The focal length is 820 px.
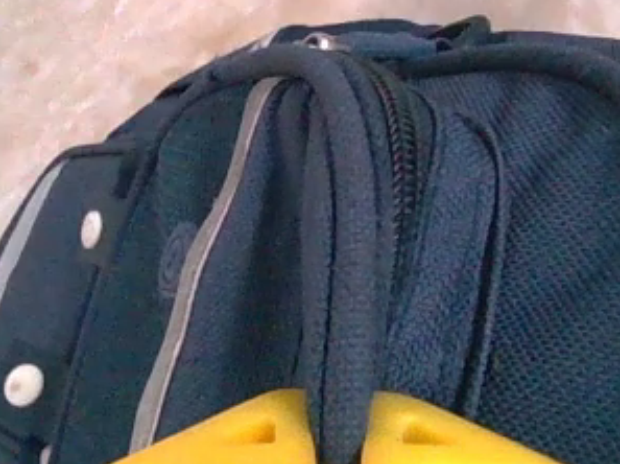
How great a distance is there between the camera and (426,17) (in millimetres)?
446

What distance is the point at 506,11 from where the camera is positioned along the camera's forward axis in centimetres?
43.1

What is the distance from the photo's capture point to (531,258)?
130 millimetres

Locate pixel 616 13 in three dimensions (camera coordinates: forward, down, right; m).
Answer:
(0.407, -0.111, 0.157)

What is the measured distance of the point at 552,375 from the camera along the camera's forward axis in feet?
0.387

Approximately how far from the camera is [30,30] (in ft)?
1.836

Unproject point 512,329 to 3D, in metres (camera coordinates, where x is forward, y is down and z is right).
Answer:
(0.123, 0.014, 0.030)

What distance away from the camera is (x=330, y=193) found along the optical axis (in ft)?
0.312

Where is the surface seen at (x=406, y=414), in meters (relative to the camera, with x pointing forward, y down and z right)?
(0.086, 0.018, 0.010)

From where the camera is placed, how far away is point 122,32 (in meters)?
0.527

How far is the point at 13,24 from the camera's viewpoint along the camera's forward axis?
1.865 ft

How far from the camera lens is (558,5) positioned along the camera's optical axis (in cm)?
42.2
